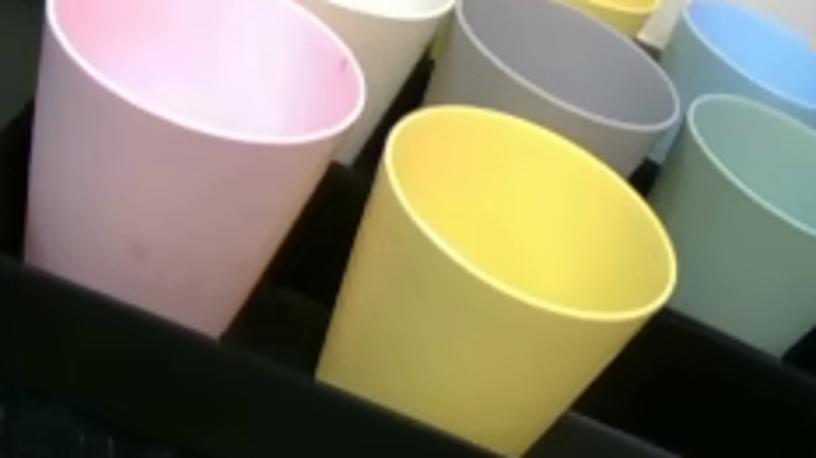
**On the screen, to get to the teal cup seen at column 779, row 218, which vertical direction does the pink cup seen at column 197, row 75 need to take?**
down

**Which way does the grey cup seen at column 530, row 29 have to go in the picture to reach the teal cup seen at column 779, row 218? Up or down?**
down

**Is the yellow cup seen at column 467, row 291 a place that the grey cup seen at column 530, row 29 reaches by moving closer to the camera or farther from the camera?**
closer

